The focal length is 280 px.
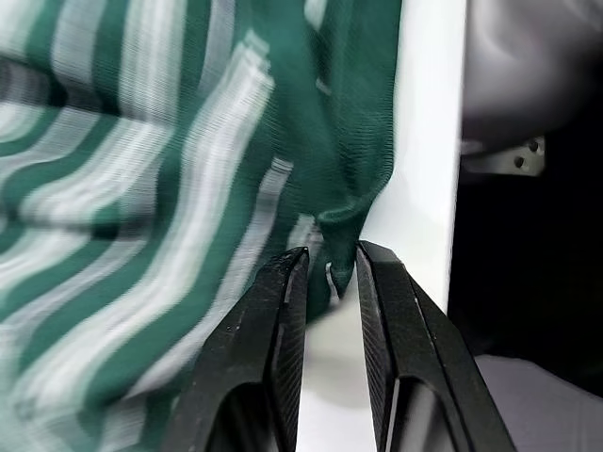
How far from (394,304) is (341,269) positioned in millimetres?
41

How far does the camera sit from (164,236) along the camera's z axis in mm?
100

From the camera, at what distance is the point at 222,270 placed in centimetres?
9.7

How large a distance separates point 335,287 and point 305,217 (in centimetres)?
2.9

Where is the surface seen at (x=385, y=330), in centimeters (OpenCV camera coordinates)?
(1.6, 1.8, 5.9)

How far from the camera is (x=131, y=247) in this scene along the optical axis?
0.100m

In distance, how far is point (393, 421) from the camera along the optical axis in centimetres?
5.7

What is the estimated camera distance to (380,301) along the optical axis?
0.211ft

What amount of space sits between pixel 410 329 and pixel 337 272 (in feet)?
0.153

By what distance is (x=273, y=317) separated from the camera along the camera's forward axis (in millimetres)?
63

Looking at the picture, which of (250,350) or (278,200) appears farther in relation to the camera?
(278,200)

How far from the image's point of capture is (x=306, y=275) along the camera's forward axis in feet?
0.278

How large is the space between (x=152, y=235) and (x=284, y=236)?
0.046 meters

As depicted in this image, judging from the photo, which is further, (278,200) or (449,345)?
(278,200)

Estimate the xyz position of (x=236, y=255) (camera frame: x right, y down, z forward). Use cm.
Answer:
(-2.4, 0.5, 9.8)

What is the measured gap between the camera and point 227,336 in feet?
0.195

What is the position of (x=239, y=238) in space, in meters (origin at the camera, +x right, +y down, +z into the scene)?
(-0.023, -0.001, 0.099)

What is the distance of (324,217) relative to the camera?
0.353 ft

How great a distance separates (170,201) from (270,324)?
0.064m

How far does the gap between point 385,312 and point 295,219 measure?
53mm
